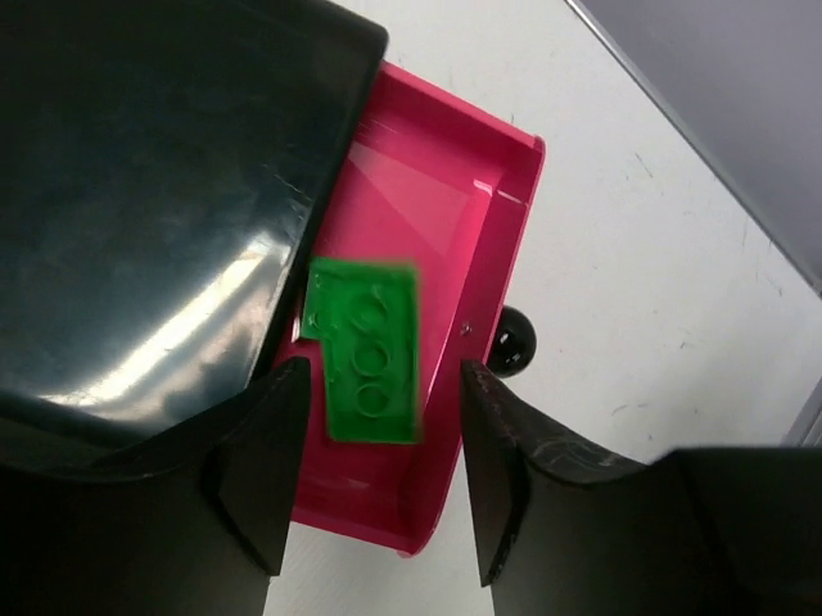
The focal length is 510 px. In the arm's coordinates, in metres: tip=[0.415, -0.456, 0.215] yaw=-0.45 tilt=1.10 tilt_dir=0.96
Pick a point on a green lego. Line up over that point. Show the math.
Green lego: at (361, 311)
Spot straight below the gripper: (359, 377)
Offset right in the picture ≈ 0.001 m
Offset up in the picture ≈ 0.024 m
Picture right, in the arm's axes = (cos(yaw), sin(yaw)) = (cos(-0.45), sin(-0.45)) = (0.900, -0.435)
Picture up, in the arm's axes = (-sin(yaw), cos(yaw)) = (0.435, 0.900)
Move = offset right × picture right + offset up × picture up = 0.001 × (0.900, -0.435) + 0.024 × (0.435, 0.900) = (0.011, 0.021) m
New position = tip + move = (0.415, -0.456) + (0.011, 0.021) = (0.426, -0.435) m
Length of the move = √(0.011² + 0.021²) = 0.024 m
Lined up already (within 0.02 m)? 0.024 ≥ 0.02, so no
